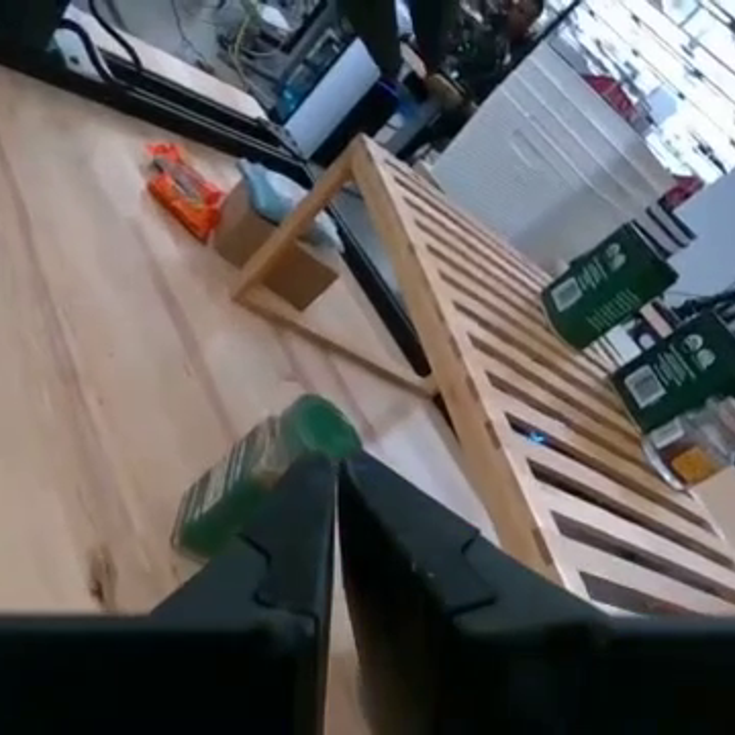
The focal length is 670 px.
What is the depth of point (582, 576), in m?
0.257
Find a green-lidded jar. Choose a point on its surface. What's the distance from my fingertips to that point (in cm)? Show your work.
Where the fingertips would meet: pixel (341, 480), depth ≈ 10.9 cm
Green-lidded jar: pixel (307, 429), depth ≈ 31.4 cm
Forward = object depth - fingertip depth = 31.4 - 10.9 = 20.5 cm
Right of the fingertips ≈ 0.4 cm
Down from the fingertips ≈ 1.1 cm
Total distance = √(forward² + right² + down²) = √(20.5² + 0.4² + 1.1²) = 20.5 cm
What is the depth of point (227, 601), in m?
0.059
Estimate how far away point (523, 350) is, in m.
0.410
